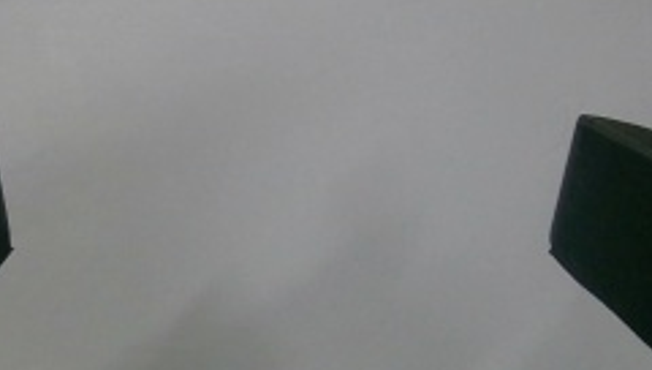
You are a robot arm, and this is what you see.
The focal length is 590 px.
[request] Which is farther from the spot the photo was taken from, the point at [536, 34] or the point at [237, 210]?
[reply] point at [536, 34]
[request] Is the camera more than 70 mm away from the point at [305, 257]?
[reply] Yep.
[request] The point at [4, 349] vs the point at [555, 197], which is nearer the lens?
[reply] point at [4, 349]
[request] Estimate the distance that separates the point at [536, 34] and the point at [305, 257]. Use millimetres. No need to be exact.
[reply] 126
